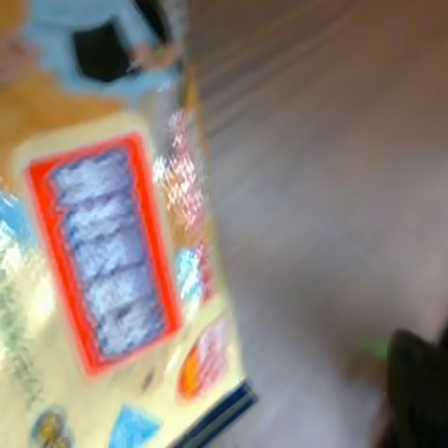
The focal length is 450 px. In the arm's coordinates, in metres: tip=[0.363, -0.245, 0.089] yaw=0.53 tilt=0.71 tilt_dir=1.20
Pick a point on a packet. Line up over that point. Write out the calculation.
Packet: at (67, 212)
Where the gripper would land: (45, 289)
Offset right in the picture: about 0.006 m
Offset up in the picture: about 0.026 m
Picture right, in the arm's axes = (cos(yaw), sin(yaw)) = (cos(0.53), sin(0.53)) = (0.863, 0.506)
Picture up, in the arm's axes = (-sin(yaw), cos(yaw)) = (-0.506, 0.863)
Move = offset right * picture right + offset up * picture up = 0.006 * (0.863, 0.506) + 0.026 * (-0.506, 0.863) = (-0.008, 0.025) m
Goal = tip + move = (0.363, -0.245) + (-0.008, 0.025) = (0.355, -0.220) m
Distance to move = sqrt((-0.008)^2 + 0.025^2) = 0.026 m
Lined up already (within 0.02 m)? 0.026 >= 0.02, so no
